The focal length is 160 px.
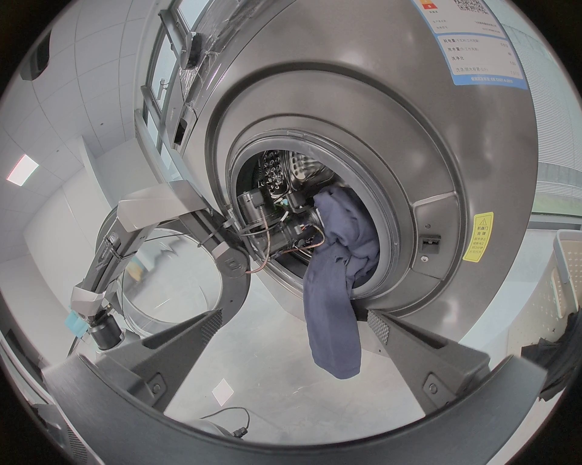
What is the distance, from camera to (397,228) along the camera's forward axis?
14.0 cm

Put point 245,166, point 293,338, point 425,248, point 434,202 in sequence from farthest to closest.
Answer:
point 293,338, point 245,166, point 425,248, point 434,202

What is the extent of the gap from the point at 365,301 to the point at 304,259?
0.604 ft

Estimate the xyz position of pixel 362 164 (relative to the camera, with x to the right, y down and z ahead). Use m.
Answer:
(0.064, -0.061, 0.128)

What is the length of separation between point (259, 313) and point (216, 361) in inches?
12.62

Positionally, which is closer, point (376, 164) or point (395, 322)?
point (395, 322)

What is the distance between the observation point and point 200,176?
0.343 meters

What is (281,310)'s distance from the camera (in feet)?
2.285

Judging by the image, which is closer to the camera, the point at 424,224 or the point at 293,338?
the point at 424,224

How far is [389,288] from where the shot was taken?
20.1 centimetres

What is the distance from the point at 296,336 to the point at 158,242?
1.901ft

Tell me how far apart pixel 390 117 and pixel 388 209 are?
8.1cm

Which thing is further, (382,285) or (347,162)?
(382,285)

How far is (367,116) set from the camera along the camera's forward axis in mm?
98

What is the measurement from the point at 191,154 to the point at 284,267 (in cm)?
35.1

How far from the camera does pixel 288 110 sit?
0.135 metres

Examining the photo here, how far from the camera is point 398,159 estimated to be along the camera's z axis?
105 mm

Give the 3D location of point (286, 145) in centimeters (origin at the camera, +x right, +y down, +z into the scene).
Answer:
(-0.5, -9.5, 15.8)

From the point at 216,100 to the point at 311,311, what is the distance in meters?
0.374

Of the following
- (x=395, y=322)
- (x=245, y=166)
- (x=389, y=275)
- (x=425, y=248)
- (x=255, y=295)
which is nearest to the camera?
(x=395, y=322)

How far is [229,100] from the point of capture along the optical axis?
157 mm

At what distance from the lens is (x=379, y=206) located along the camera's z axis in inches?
5.45

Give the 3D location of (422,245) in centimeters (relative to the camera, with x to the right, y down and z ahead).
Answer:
(13.5, 1.3, 13.2)
